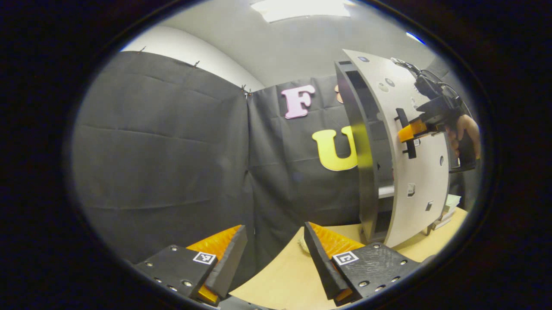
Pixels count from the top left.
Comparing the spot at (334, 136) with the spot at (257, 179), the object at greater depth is the spot at (257, 179).
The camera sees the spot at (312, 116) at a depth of 74.7 cm.
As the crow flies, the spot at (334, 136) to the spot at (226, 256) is 72.7 cm.
